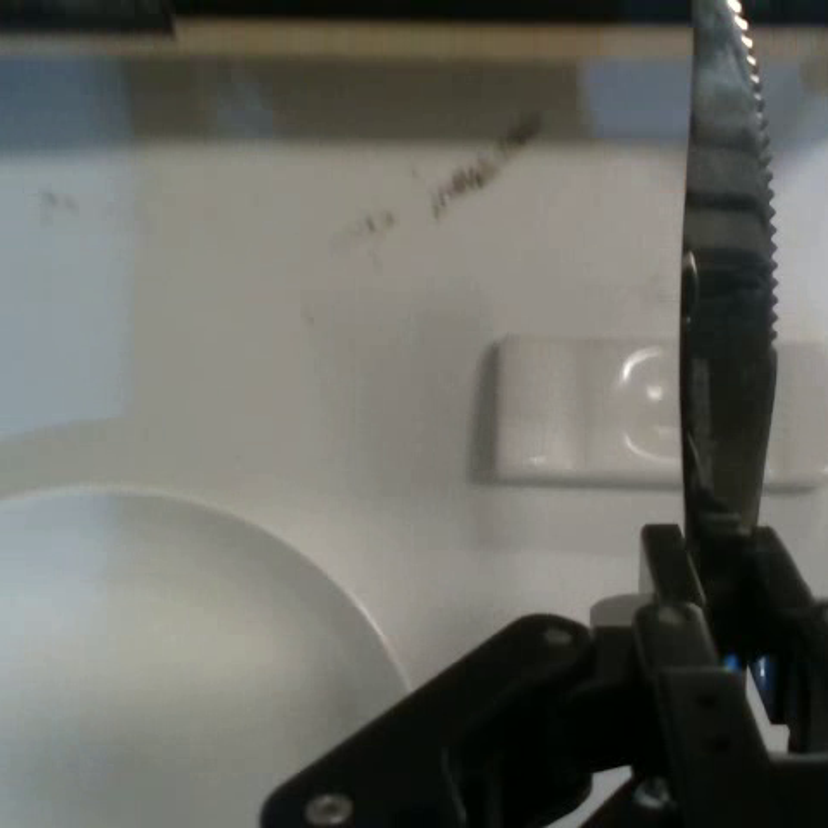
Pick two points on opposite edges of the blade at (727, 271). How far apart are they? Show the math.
True size ≈ 1.5 cm
Opposite edges: (682, 271), (773, 271)
Size in the image = 773 - 682 = 91 px
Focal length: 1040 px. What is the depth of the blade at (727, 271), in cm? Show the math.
Depth = focal length × true size / size in the image = 1040 × 1.5 / 91 = 17.1 cm
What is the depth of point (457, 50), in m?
0.277
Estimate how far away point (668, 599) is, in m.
0.151
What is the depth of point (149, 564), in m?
0.289
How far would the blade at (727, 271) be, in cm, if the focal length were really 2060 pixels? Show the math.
Depth = focal length × true size / size in the image = 2060 × 1.5 / 91 = 34.0 cm
